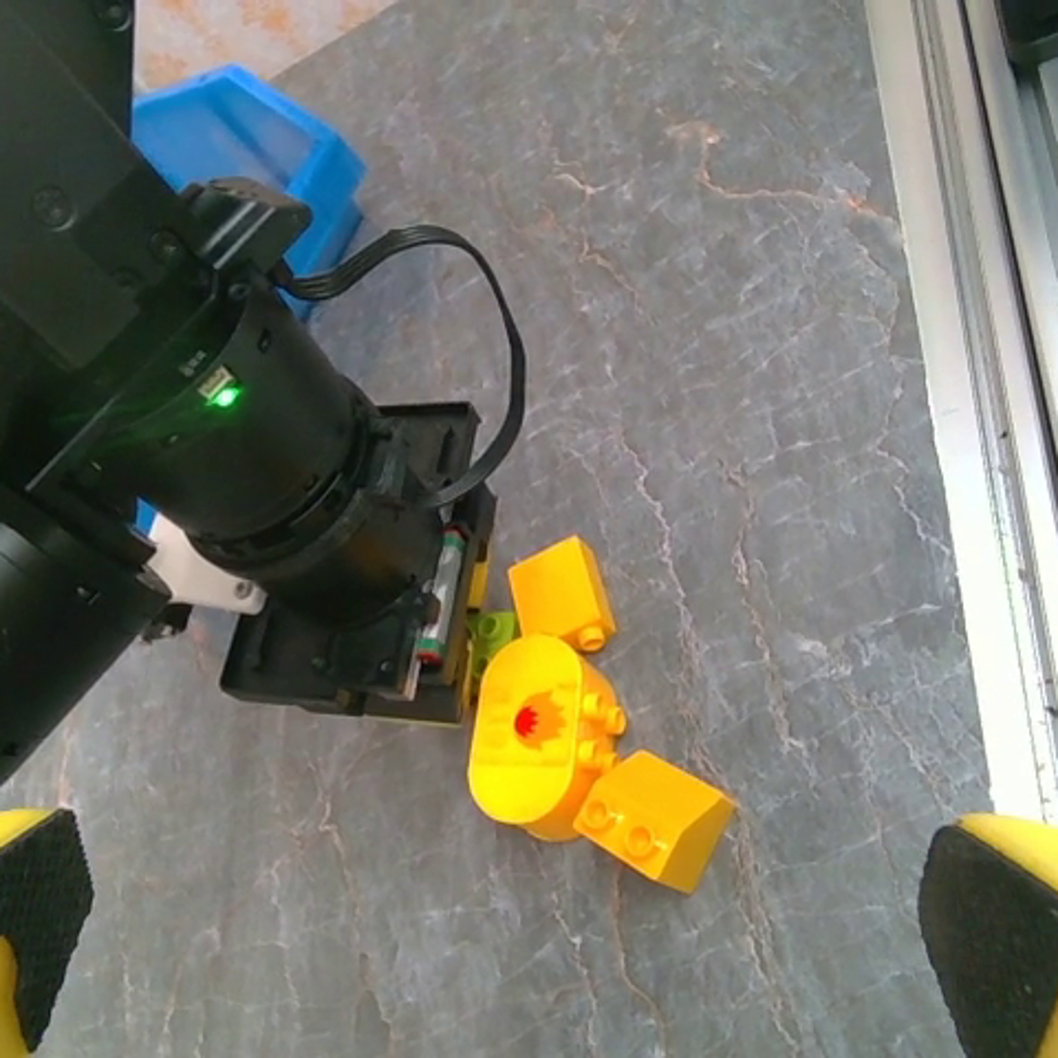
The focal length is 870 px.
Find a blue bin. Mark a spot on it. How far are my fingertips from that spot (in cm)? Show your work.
Where the fingertips would meet: at (505, 852), depth ≈ 9.4 cm
Blue bin: at (212, 126), depth ≈ 56.0 cm
Forward = object depth − fingertip depth = 56.0 − 9.4 = 46.6 cm
Right of the fingertips ≈ -18.4 cm
Down from the fingertips ≈ -29.8 cm
Straight-line distance = √(forward² + right² + down²) = √(46.6² + (-18.4)² + (-29.8)²) = 58.3 cm
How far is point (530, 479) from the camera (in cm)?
38.0
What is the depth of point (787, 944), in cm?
24.3
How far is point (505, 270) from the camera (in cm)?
45.9
